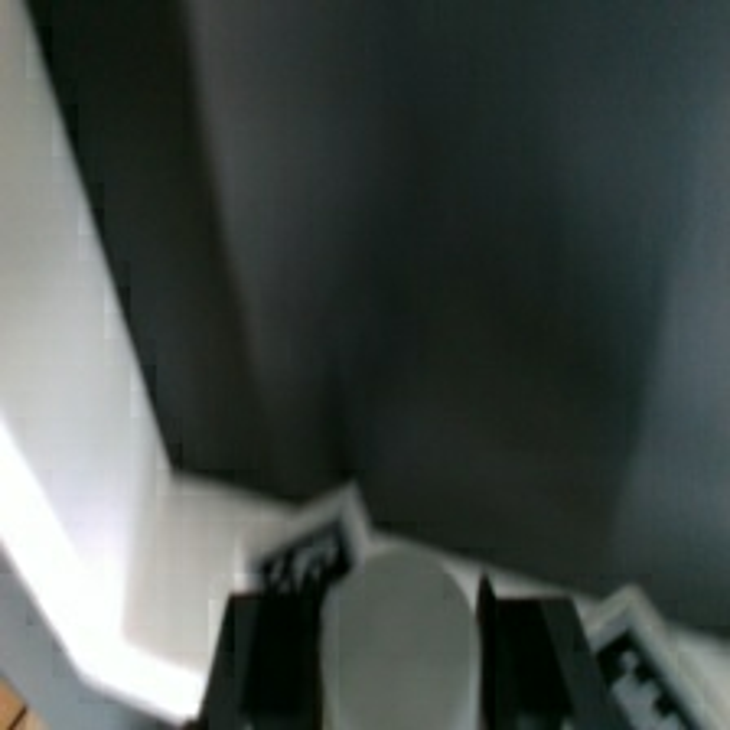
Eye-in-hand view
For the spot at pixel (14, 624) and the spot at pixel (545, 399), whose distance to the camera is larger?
spot at pixel (14, 624)
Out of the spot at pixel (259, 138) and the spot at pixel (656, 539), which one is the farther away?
spot at pixel (656, 539)
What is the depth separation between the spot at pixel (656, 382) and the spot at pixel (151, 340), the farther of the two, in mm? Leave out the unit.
31
